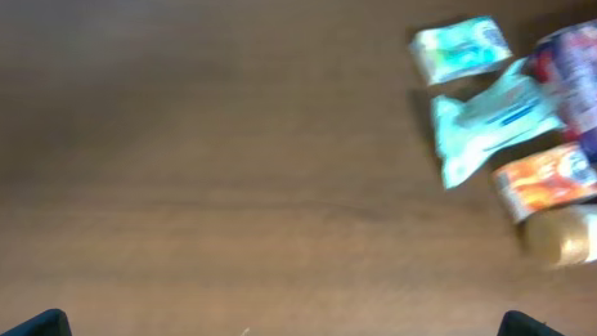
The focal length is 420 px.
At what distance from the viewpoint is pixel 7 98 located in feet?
1.373

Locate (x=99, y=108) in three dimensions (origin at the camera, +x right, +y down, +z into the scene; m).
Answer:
(-0.204, -0.060, 0.418)

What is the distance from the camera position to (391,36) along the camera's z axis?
0.456 m

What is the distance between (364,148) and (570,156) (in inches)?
7.29

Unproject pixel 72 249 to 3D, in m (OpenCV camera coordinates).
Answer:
(-0.209, 0.075, 0.373)

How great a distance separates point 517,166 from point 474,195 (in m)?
0.045

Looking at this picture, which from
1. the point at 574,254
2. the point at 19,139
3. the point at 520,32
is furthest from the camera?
the point at 520,32

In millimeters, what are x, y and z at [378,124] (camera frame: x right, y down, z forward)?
(80, -43, 423)

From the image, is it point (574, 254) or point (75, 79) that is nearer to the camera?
point (574, 254)

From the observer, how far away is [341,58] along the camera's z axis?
446 mm

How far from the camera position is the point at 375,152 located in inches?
16.28

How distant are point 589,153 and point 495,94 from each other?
98 mm

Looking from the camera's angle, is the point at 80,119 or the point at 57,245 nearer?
the point at 57,245

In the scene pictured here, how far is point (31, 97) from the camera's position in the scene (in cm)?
42.0

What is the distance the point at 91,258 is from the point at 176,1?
0.943ft

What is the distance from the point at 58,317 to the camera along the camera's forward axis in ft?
0.290

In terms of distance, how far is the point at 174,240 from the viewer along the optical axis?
0.379m

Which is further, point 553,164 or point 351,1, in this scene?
point 351,1

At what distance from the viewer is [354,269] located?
1.238 ft

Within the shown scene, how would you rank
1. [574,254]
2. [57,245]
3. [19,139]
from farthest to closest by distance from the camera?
1. [19,139]
2. [57,245]
3. [574,254]

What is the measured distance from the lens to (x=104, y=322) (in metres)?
0.354

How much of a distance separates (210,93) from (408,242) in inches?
9.60

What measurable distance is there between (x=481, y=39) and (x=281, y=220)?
266mm
